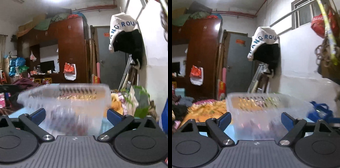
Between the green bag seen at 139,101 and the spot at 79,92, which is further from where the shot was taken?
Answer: green bag seen at 139,101
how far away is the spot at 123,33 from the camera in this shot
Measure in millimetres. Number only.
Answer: 1072
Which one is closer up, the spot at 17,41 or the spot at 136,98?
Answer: spot at 136,98
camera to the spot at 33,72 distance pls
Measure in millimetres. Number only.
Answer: 2931
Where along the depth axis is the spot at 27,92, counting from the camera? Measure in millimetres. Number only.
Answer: 303
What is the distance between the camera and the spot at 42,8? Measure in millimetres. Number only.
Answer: 2379
